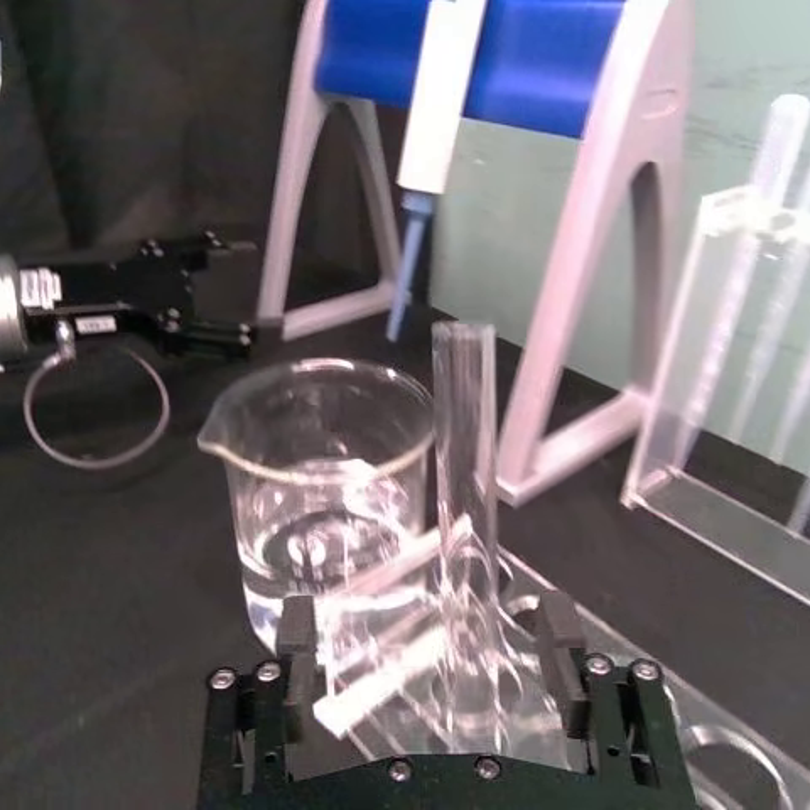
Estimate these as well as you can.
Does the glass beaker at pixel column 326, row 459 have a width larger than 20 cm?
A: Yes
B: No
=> B
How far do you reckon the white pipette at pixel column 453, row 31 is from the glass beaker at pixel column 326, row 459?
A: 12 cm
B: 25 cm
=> B
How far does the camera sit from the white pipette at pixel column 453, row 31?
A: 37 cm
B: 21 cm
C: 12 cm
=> A
